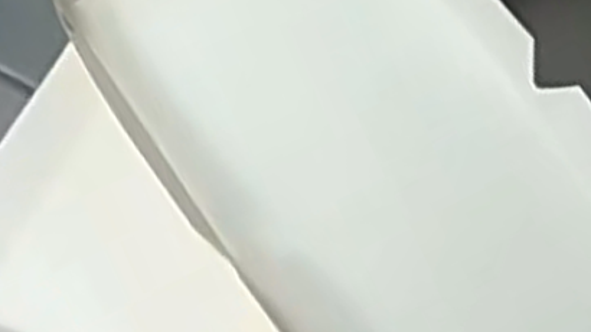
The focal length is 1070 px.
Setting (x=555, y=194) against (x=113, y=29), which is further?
(x=113, y=29)

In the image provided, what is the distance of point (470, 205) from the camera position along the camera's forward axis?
643 mm

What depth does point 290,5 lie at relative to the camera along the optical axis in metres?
0.697

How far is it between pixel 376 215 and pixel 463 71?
0.340 feet

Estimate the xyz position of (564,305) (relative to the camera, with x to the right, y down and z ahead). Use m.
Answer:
(0.158, 0.082, 0.623)

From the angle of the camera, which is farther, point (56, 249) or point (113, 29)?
point (113, 29)

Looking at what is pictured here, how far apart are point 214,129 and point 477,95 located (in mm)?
164

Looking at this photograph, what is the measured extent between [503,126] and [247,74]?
16.6 cm

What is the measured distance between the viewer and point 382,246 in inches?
25.53

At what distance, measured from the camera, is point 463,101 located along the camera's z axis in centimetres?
65.2

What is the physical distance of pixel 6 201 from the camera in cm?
64.2

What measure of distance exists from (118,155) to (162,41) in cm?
10.3

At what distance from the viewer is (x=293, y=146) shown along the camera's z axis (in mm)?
664

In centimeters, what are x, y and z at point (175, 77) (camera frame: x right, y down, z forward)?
(-7.6, -5.6, 68.9)

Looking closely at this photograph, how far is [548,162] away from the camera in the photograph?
63.0 cm

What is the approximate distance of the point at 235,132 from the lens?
671 millimetres

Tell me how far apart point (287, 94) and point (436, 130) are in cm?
9.6

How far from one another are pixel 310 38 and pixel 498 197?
157mm

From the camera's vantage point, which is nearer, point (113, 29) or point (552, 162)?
point (552, 162)

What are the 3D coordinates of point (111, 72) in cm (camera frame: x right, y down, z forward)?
(-11.7, -5.9, 69.5)

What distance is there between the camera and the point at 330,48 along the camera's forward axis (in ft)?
2.224
